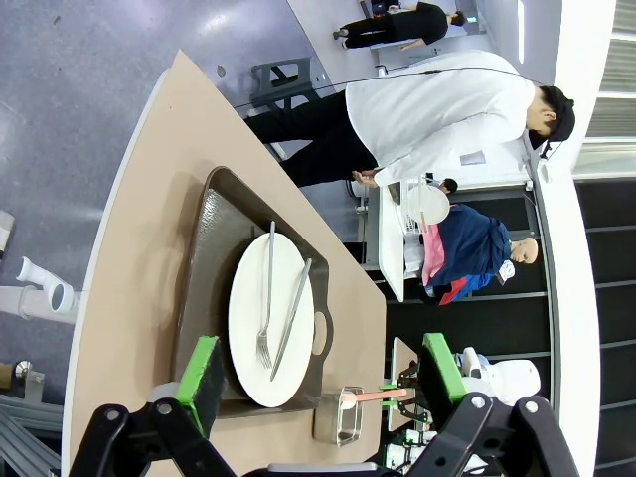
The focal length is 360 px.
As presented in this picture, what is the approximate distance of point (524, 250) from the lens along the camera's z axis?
2191mm

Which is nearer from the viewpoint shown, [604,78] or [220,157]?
[220,157]

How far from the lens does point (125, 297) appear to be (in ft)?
0.98

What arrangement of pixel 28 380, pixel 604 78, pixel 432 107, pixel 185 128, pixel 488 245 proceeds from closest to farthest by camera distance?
pixel 185 128 → pixel 28 380 → pixel 432 107 → pixel 488 245 → pixel 604 78

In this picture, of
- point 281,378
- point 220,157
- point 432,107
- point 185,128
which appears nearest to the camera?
point 185,128

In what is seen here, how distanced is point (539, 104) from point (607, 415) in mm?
4065

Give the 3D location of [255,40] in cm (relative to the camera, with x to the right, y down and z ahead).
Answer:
(-43.2, -143.5, 224.5)

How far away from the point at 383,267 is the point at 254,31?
191.1 cm

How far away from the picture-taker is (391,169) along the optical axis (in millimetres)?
1289

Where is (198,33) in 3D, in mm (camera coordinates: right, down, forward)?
(-644, -1139, 1652)

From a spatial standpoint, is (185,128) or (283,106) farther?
(283,106)

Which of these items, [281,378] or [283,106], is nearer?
[281,378]

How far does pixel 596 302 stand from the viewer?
3.60 m

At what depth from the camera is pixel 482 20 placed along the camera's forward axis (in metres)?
6.04

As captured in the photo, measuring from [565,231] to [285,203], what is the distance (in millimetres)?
5035

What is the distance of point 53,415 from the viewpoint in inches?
29.12

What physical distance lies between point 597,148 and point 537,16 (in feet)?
8.00

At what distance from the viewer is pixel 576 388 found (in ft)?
10.67

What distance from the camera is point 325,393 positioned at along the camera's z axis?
0.68 meters

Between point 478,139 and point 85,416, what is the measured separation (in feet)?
4.26

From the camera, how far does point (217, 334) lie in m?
0.41

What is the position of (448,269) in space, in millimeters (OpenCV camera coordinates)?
(875, 173, 2291)

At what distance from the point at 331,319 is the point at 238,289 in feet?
1.07
